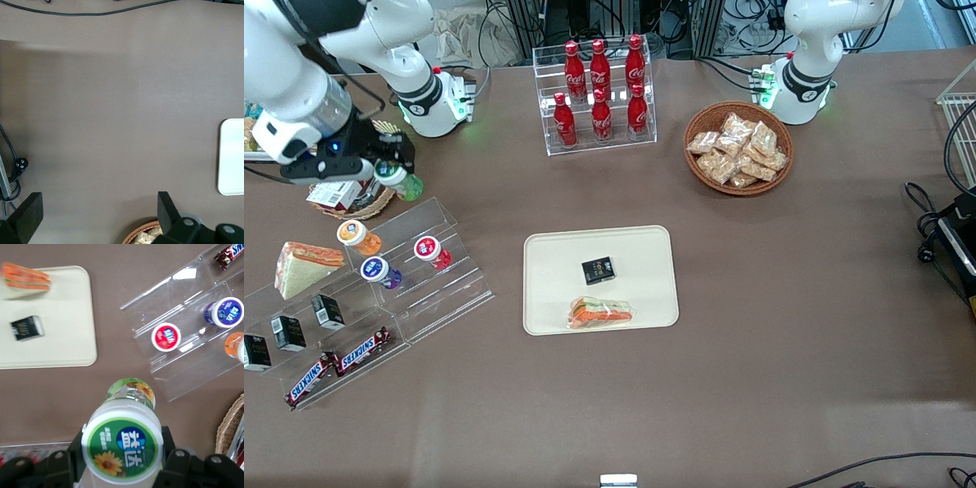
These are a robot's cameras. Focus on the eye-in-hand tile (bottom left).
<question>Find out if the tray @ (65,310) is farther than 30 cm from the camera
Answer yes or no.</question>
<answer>yes</answer>
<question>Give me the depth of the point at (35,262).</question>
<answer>around 0.539 m</answer>
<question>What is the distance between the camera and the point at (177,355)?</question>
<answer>around 0.536 m</answer>
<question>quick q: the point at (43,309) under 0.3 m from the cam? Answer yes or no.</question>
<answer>no</answer>
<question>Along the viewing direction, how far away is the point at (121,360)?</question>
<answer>around 0.564 m</answer>
